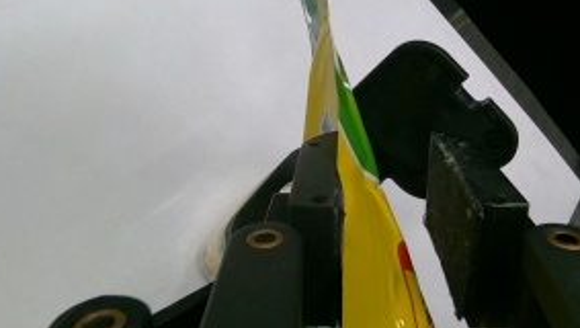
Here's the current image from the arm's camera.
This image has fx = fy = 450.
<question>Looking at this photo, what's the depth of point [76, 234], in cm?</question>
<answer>Roughly 25.8 cm from the viewpoint.</answer>
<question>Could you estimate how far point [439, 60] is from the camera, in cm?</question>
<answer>18.4 cm.</answer>
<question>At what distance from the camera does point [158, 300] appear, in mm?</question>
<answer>Depth: 262 mm.</answer>
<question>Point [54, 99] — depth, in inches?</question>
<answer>Close to 10.9 in.</answer>
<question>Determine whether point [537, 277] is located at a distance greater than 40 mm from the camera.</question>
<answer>Yes</answer>
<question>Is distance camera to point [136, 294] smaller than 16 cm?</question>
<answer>No</answer>
